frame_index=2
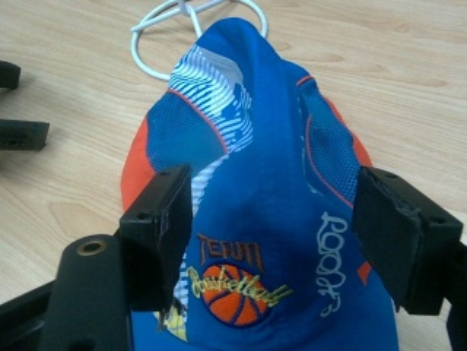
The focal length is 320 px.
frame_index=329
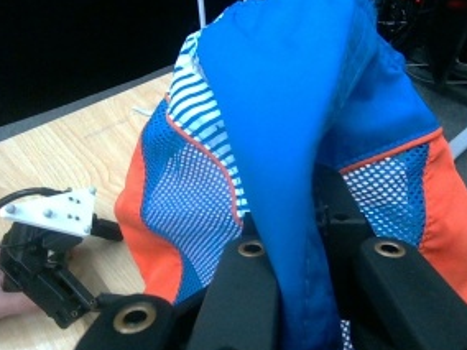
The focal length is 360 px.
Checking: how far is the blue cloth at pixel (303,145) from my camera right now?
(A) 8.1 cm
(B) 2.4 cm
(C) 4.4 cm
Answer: (A)
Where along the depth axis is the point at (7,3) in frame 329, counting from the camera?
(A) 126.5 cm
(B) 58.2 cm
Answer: (A)
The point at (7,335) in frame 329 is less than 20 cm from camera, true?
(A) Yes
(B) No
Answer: (B)
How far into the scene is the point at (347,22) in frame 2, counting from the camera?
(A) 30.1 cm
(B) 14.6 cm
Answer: (A)
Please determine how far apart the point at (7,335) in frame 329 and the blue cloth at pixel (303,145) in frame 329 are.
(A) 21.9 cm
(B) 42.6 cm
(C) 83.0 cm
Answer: (B)
